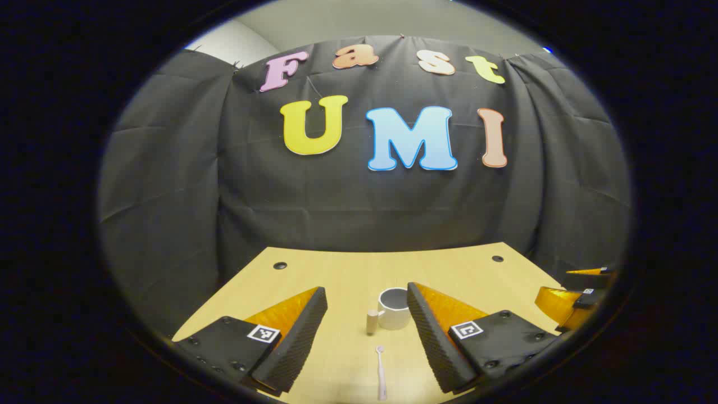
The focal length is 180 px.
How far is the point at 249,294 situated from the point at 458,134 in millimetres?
1100

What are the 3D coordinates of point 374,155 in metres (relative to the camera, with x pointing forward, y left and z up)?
(0.734, -0.065, 0.224)

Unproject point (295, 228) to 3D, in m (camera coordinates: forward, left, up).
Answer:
(0.829, 0.312, -0.148)

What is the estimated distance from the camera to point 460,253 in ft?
2.252

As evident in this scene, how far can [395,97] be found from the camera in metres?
0.673

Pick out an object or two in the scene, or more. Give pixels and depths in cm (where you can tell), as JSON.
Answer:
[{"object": "toothbrush", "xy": [381, 371]}, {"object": "cup", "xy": [395, 307]}, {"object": "desktop", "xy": [336, 275], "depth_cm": 59.9}]

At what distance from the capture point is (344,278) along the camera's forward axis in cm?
57.8

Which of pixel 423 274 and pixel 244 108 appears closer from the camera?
pixel 423 274

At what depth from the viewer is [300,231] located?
829mm

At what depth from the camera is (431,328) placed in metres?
0.069

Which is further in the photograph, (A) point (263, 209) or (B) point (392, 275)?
(A) point (263, 209)

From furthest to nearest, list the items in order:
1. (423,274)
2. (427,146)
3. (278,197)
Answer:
(278,197) > (427,146) > (423,274)

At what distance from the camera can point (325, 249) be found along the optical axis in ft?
2.729

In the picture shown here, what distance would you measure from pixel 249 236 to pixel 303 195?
447 millimetres

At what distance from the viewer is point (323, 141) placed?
751 mm

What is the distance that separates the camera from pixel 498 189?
2.207ft

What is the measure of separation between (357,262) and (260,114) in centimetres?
98.6
